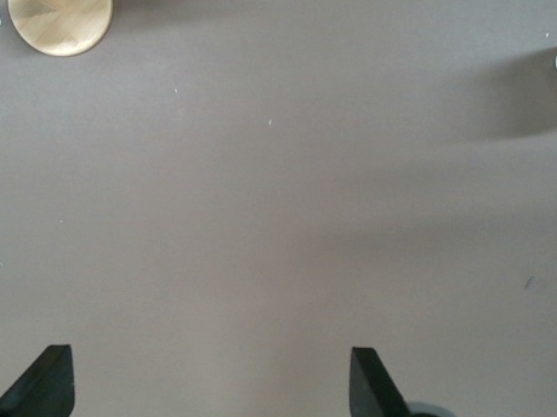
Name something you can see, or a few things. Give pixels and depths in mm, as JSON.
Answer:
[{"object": "wooden stand", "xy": [61, 17], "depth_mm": 534}]

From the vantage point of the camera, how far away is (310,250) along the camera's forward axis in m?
0.615

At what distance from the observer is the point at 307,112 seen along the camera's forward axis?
57.9 centimetres

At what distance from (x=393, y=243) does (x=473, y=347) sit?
0.183 metres

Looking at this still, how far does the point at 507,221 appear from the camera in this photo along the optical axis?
2.024ft

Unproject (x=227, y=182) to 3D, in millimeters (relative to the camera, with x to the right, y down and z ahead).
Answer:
(-65, -33, 593)

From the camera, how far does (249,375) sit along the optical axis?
0.647 metres

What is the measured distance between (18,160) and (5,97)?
80 millimetres

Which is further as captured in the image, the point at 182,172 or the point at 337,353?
the point at 337,353

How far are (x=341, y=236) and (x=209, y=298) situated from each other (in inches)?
7.55

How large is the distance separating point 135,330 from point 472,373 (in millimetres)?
460

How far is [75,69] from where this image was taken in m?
0.557

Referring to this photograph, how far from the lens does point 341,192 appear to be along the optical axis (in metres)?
0.601

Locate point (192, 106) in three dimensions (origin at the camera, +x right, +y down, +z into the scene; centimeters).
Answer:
(-10.7, -12.7, 57.2)

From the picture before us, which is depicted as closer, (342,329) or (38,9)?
(38,9)

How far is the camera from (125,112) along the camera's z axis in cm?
57.0

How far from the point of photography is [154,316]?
62.6 centimetres
